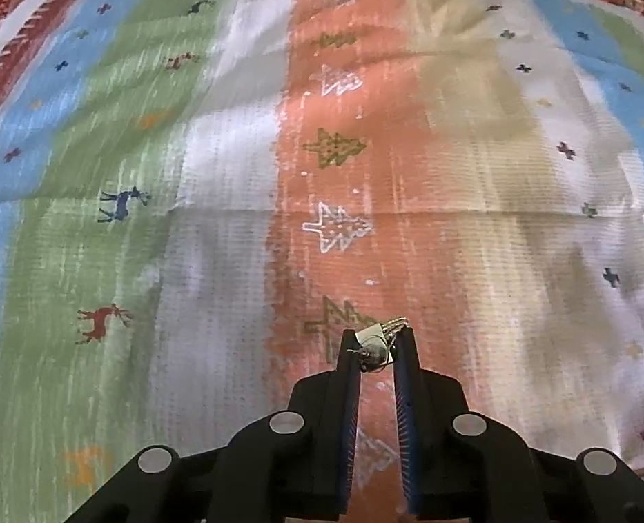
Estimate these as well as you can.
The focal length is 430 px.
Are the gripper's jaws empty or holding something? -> The jaws are holding a small object at their tips.
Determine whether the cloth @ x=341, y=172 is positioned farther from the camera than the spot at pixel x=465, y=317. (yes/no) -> yes
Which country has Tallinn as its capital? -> Estonia
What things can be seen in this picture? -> A striped patterned cloth, a black gripper, and a small whitish and metallic object
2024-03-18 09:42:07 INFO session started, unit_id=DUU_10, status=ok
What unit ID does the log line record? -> The unit ID in the log line is DUU_10.
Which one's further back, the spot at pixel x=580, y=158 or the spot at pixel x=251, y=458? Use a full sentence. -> Of the spot at pixel x=580, y=158 and the spot at pixel x=251, y=458, the more distant from the viewpoint is the spot at pixel x=580, y=158.
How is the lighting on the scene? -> Fairly bright, with some soft shadows
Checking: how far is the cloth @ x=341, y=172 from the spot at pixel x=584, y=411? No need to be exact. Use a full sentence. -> Going straight from the cloth @ x=341, y=172 to the spot at pixel x=584, y=411 covers 22 centimetres.
